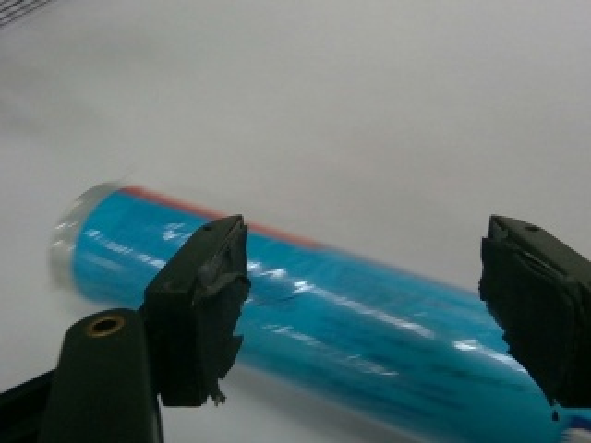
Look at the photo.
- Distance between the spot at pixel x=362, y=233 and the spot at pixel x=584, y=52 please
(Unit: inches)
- 8.6 inches.
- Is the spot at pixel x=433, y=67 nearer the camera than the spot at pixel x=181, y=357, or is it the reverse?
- The spot at pixel x=181, y=357.
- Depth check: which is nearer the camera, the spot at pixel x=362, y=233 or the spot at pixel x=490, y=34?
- The spot at pixel x=362, y=233.
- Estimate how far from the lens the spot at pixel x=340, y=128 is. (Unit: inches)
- 10.5 inches.
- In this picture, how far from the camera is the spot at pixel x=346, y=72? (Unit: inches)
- 11.5 inches.
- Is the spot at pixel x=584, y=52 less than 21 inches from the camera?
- Yes.
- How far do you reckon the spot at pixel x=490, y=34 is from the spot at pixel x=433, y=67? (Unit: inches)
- 2.3 inches.
